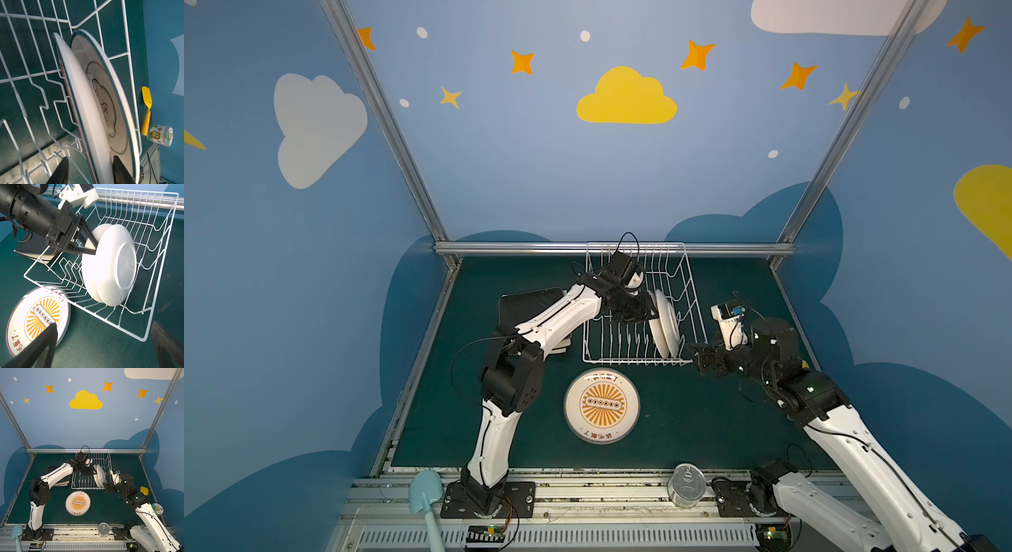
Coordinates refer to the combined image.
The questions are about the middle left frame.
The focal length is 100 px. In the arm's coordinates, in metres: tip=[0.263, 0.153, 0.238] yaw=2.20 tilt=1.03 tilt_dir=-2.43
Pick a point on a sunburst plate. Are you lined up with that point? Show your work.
Sunburst plate: pixel (39, 319)
Where the gripper would land if lowered straight down: (113, 333)
Offset right in the picture ~ -0.229 m
Offset up in the picture ~ 0.038 m
Picture right, in the arm's axes = (cos(yaw), sin(yaw)) = (cos(2.20), sin(2.20)) = (-0.589, 0.808)
Picture up, in the arm's axes = (-sin(yaw), cos(yaw)) = (-0.808, -0.589)
Move = offset right * picture right + offset up * picture up = -0.229 * (-0.589, 0.808) + 0.038 * (-0.808, -0.589) = (0.104, -0.207) m
Target = tip + move = (0.263, 0.153) + (0.104, -0.207) = (0.367, -0.054) m
Distance to move = sqrt(0.104**2 + (-0.207)**2) = 0.232 m
Lined up (within 0.02 m)? 0.232 >= 0.02, so no
